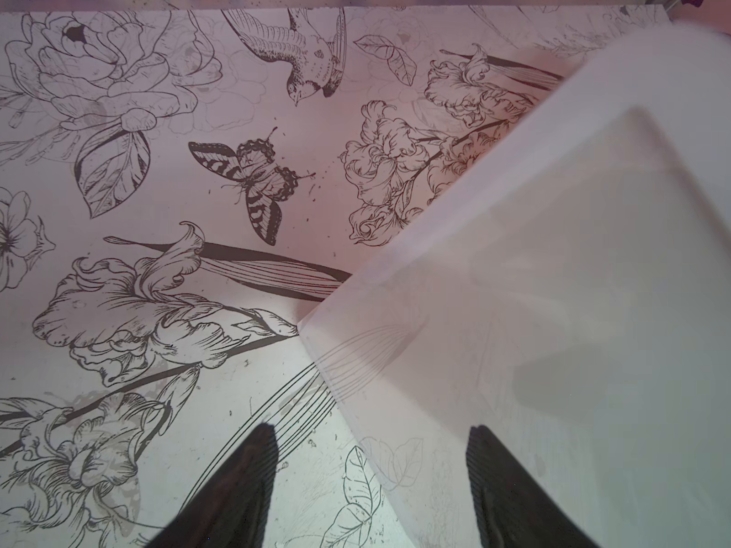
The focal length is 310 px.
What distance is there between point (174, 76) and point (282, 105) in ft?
0.277

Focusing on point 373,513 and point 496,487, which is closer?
point 496,487

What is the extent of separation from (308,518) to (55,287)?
0.709 feet

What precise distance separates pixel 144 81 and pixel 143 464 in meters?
0.257

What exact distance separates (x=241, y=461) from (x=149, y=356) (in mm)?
169

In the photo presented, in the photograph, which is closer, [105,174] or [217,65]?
[105,174]

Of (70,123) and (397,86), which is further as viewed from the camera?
(397,86)

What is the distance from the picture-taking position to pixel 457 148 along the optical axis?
292 mm

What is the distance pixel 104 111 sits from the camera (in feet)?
0.763

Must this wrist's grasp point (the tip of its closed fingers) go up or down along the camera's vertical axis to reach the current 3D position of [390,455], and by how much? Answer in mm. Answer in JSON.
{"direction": "down", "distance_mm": 69}

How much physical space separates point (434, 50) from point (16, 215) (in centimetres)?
36.6

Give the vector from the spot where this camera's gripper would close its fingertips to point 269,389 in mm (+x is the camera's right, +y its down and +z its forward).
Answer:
(-69, 26, 121)

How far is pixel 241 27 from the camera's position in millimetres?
270

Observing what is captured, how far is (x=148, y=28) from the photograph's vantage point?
0.828 feet

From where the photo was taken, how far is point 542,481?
12.3 cm

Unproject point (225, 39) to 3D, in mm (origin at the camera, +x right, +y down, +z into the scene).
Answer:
(-120, -189, 265)

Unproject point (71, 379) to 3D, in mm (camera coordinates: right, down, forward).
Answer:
(-181, 61, 196)

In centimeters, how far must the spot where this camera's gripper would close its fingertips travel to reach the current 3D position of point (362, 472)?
14.7

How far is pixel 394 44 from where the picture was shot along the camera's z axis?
30.2cm

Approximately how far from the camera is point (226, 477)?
0.074 meters

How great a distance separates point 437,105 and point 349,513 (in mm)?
330

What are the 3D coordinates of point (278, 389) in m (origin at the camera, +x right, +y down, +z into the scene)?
(-0.060, 0.075, 0.218)

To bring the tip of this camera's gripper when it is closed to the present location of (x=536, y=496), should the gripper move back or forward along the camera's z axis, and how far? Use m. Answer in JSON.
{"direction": "back", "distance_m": 0.031}

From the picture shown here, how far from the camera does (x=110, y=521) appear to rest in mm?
186

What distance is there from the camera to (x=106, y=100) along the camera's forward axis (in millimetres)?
234

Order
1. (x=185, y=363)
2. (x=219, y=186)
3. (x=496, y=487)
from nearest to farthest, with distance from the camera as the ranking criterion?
1. (x=496, y=487)
2. (x=185, y=363)
3. (x=219, y=186)

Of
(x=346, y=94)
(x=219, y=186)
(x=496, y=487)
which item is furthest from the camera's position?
(x=346, y=94)
